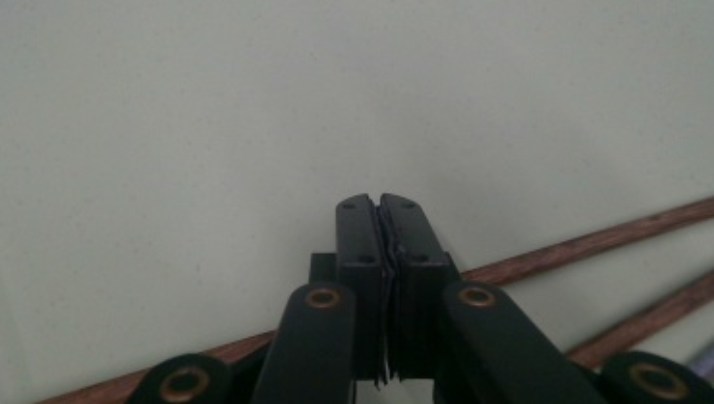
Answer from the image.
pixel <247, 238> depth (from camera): 0.12 m.
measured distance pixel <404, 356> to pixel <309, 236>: 0.05 m.
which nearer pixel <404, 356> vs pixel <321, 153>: Pixel <404, 356>.
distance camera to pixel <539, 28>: 0.14 m.
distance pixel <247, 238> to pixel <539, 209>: 0.08 m.
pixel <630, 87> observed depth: 0.13 m.
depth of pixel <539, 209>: 0.12 m.
